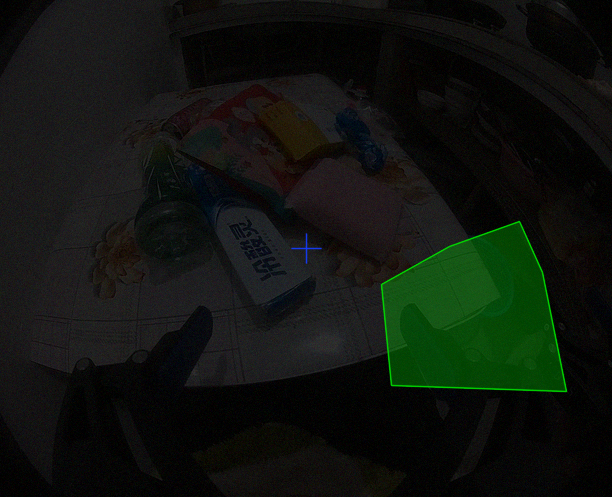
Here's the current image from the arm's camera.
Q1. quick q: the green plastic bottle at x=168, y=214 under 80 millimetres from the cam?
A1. no

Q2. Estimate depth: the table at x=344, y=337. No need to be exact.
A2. 173 millimetres

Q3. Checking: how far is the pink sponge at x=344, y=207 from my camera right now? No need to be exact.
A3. 205 millimetres

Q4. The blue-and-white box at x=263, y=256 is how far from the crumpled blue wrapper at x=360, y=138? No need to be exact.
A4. 199 millimetres

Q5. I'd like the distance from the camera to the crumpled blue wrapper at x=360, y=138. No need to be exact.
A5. 271 millimetres

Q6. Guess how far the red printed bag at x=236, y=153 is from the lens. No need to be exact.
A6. 192 millimetres

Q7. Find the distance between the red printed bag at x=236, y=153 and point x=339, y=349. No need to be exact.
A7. 185 millimetres

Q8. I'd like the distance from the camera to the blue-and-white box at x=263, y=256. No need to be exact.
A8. 175 millimetres

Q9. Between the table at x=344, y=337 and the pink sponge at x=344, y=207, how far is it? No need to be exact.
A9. 111 millimetres

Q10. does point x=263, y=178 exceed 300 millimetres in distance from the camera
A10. no

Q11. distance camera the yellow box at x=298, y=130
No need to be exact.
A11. 220 millimetres

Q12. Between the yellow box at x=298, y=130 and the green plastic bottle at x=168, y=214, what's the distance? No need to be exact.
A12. 149 millimetres

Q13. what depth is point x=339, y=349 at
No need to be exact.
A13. 167 millimetres

